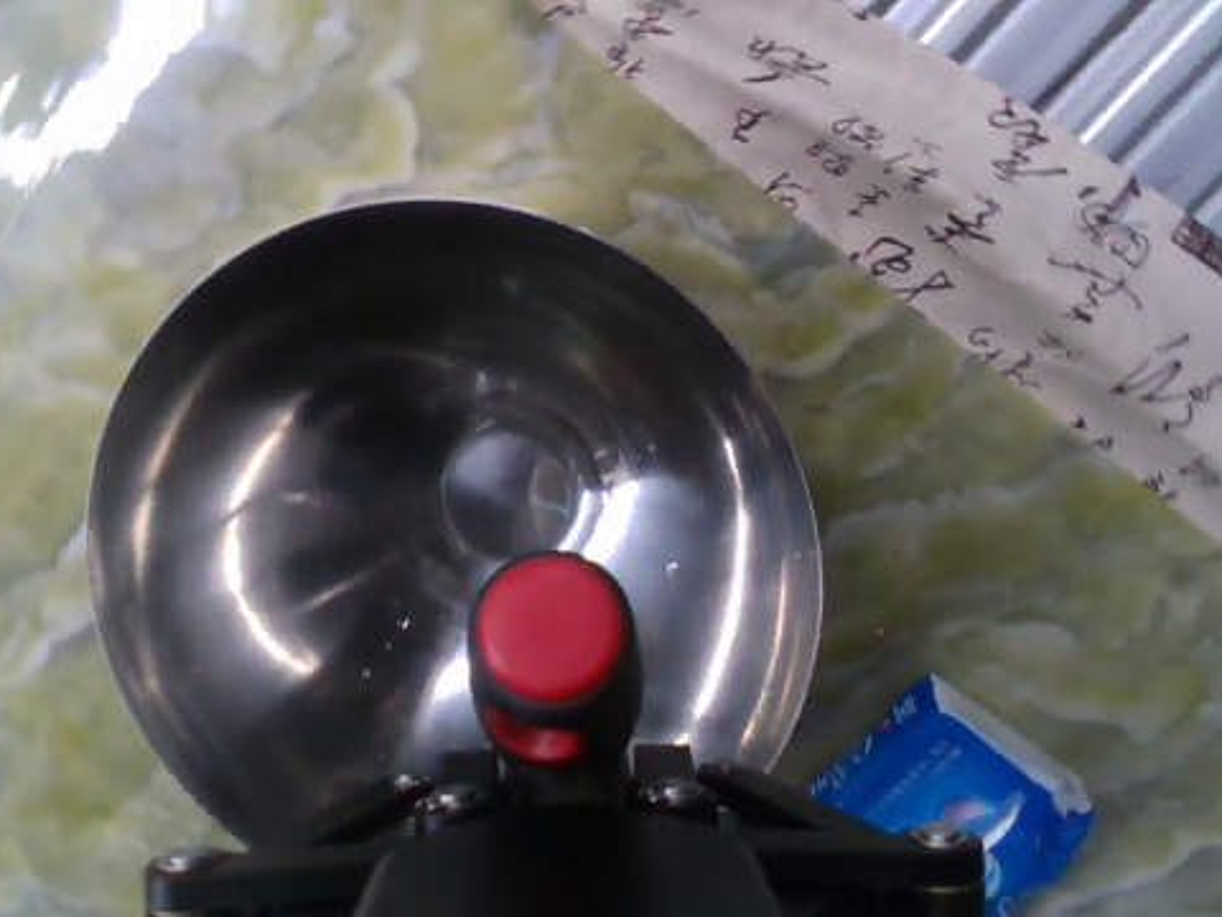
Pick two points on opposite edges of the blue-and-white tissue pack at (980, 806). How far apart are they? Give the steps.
True size ~ 10.5 cm
Opposite edges: (872, 734), (1067, 864)
Size in the image = sqrt((1067 - 872)**2 + (864 - 734)**2) = 234 px
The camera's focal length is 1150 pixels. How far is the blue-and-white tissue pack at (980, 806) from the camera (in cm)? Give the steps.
Distance from the camera = focal length * true size / size in the image = 1150 * 10.5 / 234 = 51.6 cm
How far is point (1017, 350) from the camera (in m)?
0.510
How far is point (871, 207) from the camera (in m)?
0.502
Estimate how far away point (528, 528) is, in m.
0.546
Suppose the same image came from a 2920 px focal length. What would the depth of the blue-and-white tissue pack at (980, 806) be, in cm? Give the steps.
Distance from the camera = focal length * true size / size in the image = 2920 * 10.5 / 234 = 131.0 cm
